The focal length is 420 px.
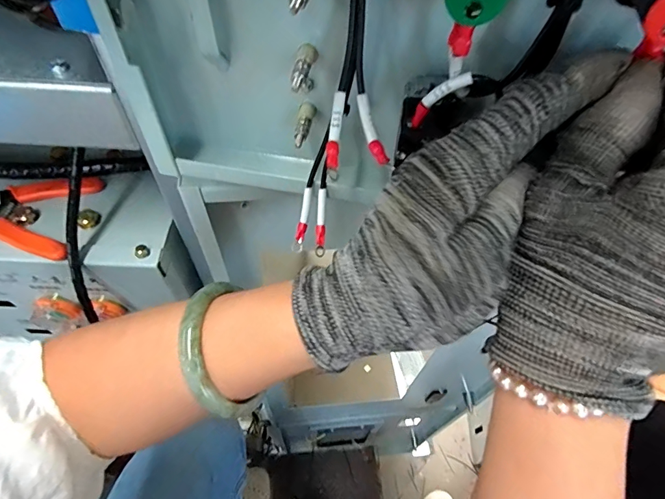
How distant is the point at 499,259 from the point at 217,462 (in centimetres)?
47.1

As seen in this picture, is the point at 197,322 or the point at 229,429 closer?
the point at 197,322

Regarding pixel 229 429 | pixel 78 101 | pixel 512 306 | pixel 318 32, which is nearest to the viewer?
pixel 512 306

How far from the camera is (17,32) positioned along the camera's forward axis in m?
0.282

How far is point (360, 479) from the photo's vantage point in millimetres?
1105

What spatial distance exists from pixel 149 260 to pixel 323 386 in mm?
1456

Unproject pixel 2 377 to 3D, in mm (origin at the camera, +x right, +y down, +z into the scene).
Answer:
(-174, 67, 220)

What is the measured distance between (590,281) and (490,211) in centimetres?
4.0

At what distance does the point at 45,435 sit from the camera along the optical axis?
217 mm

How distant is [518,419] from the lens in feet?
0.555

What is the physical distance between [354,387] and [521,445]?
5.407 feet

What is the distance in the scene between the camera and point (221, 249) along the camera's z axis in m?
0.336

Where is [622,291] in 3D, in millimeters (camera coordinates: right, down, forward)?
(93, 13, 136)

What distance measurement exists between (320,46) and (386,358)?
161.3 cm

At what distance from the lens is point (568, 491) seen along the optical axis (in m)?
0.158

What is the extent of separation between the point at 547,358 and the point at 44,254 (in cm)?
40.2

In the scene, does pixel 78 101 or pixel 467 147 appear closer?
pixel 467 147

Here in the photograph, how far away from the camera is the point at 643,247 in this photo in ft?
0.423

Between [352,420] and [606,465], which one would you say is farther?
[352,420]

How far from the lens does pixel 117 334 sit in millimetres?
235

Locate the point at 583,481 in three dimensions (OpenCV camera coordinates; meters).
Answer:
(0.093, 0.086, 0.157)

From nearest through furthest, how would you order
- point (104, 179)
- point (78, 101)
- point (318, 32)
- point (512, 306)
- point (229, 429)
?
1. point (512, 306)
2. point (318, 32)
3. point (78, 101)
4. point (104, 179)
5. point (229, 429)

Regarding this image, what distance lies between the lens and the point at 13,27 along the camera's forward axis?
0.928 feet
